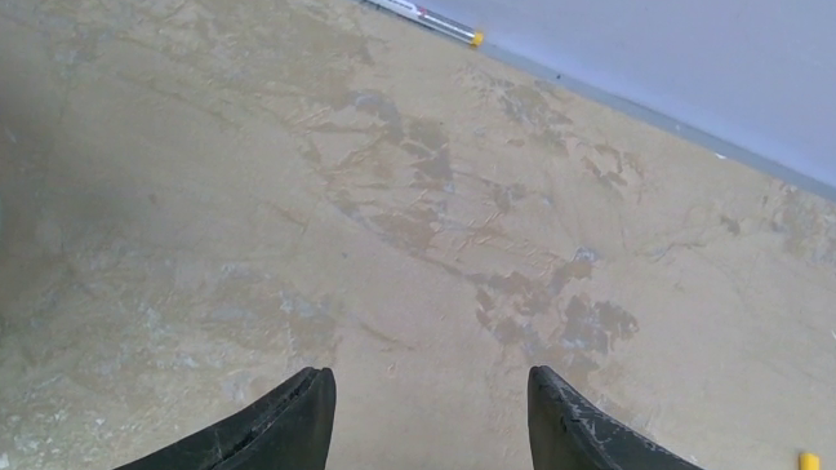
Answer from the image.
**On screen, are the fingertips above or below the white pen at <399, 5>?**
below

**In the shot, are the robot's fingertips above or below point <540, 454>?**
above

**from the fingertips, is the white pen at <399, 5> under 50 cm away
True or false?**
true

